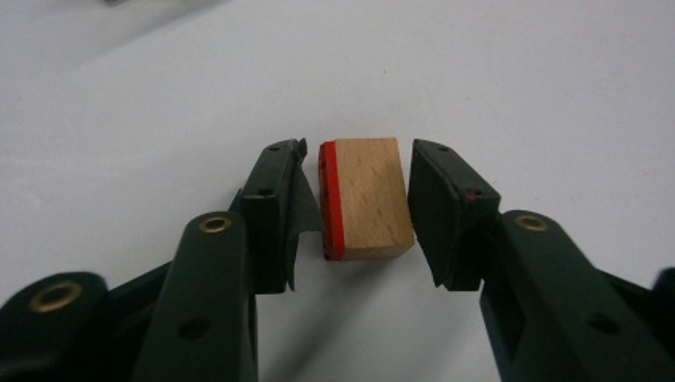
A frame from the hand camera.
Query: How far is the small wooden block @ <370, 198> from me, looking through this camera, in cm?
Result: Approx. 9.5 cm.
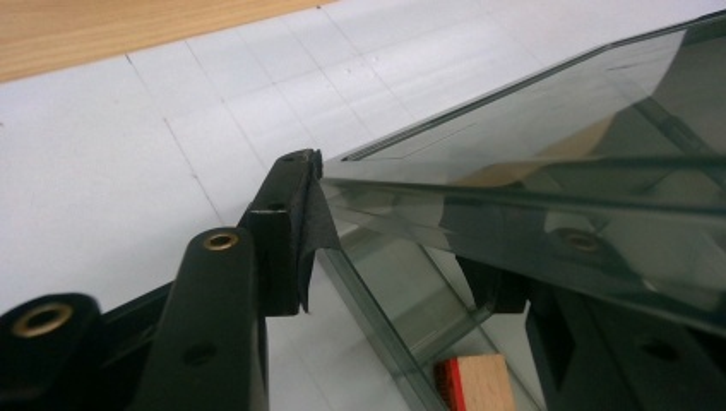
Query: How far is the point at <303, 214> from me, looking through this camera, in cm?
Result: Approx. 9.7 cm.
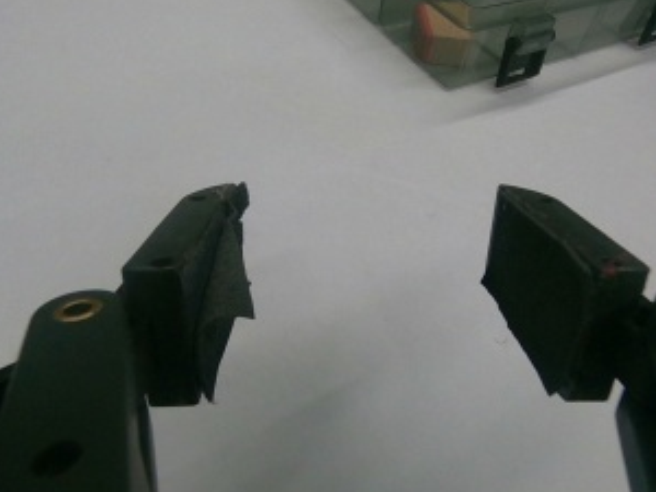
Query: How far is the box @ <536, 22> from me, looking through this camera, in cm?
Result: Approx. 21.6 cm.
